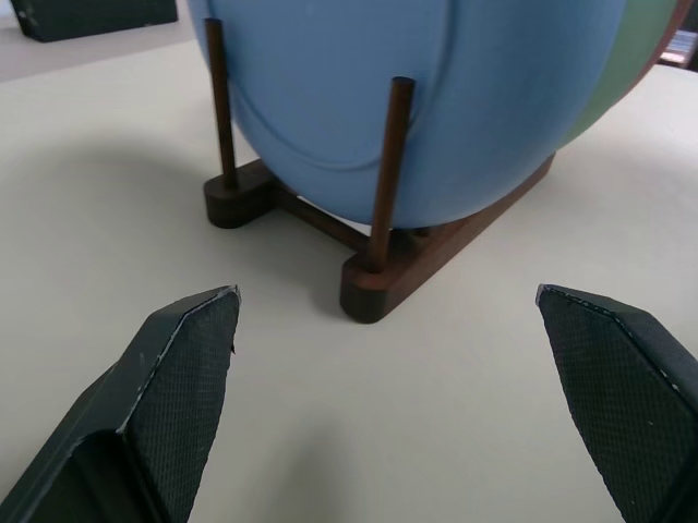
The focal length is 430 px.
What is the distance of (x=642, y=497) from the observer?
0.216 feet

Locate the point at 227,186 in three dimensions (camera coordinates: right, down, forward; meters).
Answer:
(-0.065, -0.040, 0.229)

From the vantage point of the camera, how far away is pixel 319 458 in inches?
5.34

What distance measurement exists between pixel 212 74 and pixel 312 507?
176 millimetres

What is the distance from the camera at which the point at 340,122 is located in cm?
16.4

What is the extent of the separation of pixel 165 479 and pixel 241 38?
17.1 centimetres

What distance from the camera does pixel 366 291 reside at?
0.179 metres

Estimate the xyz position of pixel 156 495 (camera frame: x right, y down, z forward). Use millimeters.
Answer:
(-27, 33, 61)

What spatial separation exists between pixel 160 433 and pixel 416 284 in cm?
15.3

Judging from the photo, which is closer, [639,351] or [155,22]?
[639,351]

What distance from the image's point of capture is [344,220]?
23.0cm

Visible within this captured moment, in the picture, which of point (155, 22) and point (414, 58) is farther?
point (155, 22)

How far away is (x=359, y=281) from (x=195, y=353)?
0.109 meters

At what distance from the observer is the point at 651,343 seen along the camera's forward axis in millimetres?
68

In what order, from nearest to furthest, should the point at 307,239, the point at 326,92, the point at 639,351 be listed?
the point at 639,351 → the point at 326,92 → the point at 307,239

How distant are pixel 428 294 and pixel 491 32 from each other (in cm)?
11.9

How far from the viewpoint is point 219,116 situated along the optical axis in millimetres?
204

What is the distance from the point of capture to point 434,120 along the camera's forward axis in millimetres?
139

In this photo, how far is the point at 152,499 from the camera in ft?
0.198

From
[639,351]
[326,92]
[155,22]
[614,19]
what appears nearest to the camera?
[639,351]

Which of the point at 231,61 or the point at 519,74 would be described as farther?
the point at 231,61

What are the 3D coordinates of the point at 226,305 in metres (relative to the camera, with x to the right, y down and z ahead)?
(-0.027, 0.010, 0.095)

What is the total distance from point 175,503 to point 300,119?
0.149 metres
